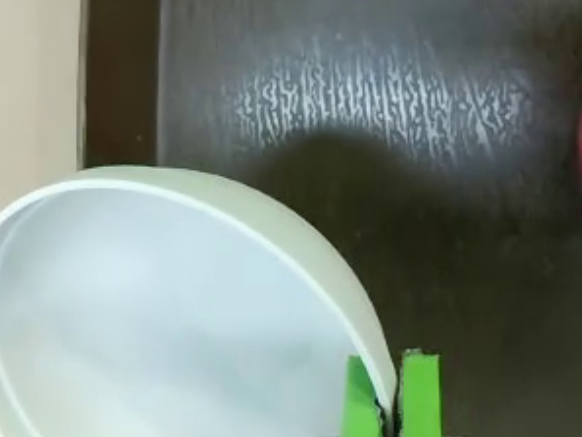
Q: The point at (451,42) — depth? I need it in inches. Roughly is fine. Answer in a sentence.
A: In this image, the depth of the point at (451,42) is roughly 9 inches.
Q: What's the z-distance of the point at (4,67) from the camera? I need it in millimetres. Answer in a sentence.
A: In this image, the depth of the point at (4,67) is roughly 274 millimetres.
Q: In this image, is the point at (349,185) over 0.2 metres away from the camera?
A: Yes
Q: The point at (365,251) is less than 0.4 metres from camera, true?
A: Yes
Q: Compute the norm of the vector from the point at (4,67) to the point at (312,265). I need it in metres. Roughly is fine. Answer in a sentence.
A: The straight-line distance between the point at (4,67) and the point at (312,265) is 0.20 metres.
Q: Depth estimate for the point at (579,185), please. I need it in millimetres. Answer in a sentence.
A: Looking through the camera, the point at (579,185) is about 224 millimetres away.
